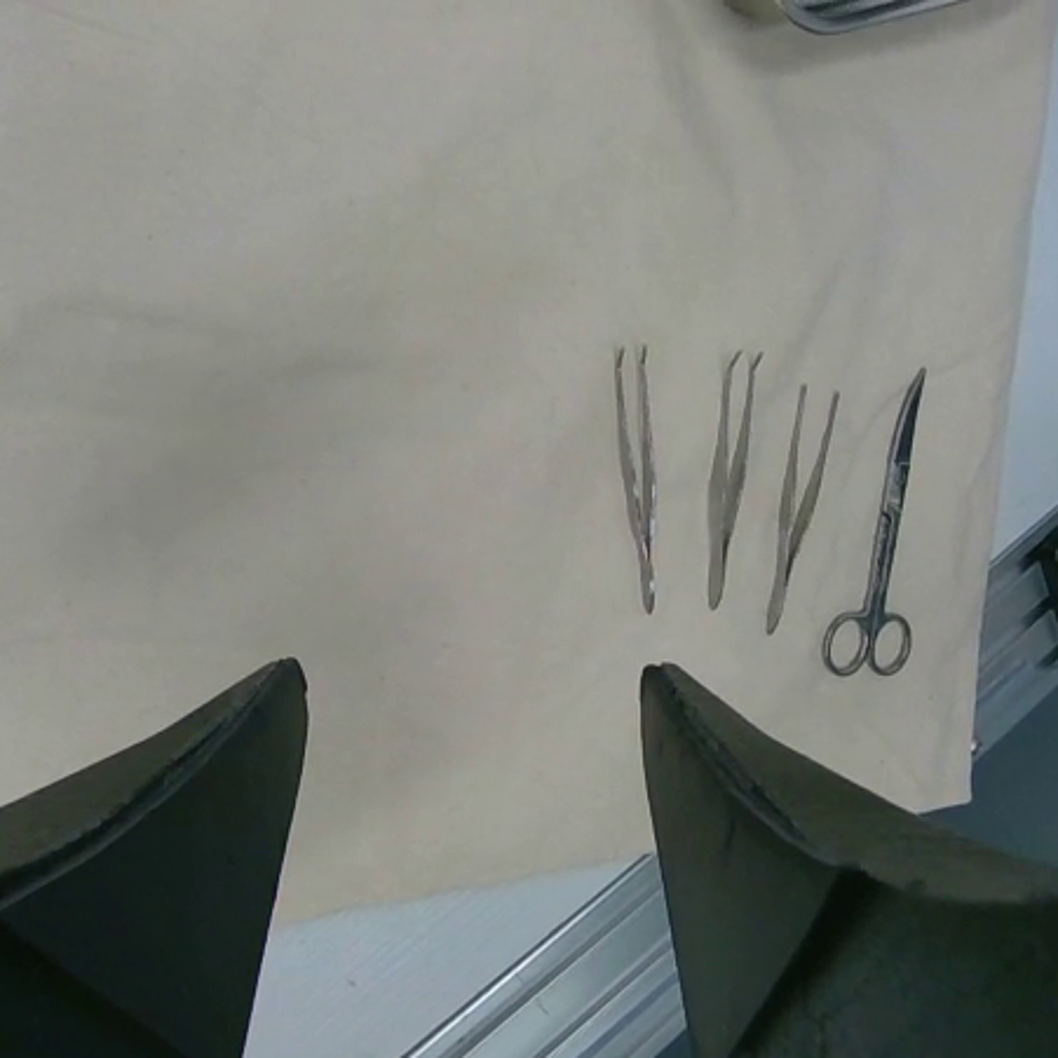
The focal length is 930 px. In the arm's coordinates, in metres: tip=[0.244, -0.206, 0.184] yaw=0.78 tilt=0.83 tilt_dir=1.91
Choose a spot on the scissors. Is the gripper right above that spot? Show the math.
Scissors: pixel (873, 615)
Where the gripper would land: (285, 555)
Offset right in the picture ≈ 0.258 m
Offset up in the picture ≈ -0.041 m
Picture right, in the arm's axes = (cos(yaw), sin(yaw)) = (cos(0.78), sin(0.78)) = (0.711, 0.703)
Picture up, in the arm's axes = (-sin(yaw), cos(yaw)) = (-0.703, 0.711)
Move = offset right × picture right + offset up × picture up = 0.258 × (0.711, 0.703) + (-0.041) × (-0.703, 0.711) = (0.212, 0.152) m
Target = tip + move = (0.244, -0.206) + (0.212, 0.152) = (0.456, -0.054) m
Length of the move = √(0.212² + 0.152²) = 0.261 m
Lined up (within 0.02 m)? 0.261 ≥ 0.02, so no
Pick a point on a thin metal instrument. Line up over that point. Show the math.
Thin metal instrument: pixel (796, 521)
Where the gripper would land: (285, 555)
Offset right in the picture ≈ 0.208 m
Offset up in the picture ≈ 0.003 m
Picture right, in the arm's axes = (cos(yaw), sin(yaw)) = (cos(0.78), sin(0.78)) = (0.711, 0.703)
Picture up, in the arm's axes = (-sin(yaw), cos(yaw)) = (-0.703, 0.711)
Move = offset right × picture right + offset up × picture up = 0.208 × (0.711, 0.703) + 0.003 × (-0.703, 0.711) = (0.146, 0.148) m
Target = tip + move = (0.244, -0.206) + (0.146, 0.148) = (0.390, -0.058) m
Length of the move = √(0.146² + 0.148²) = 0.208 m
Already lined up (within 0.02 m)? 0.208 ≥ 0.02, so no
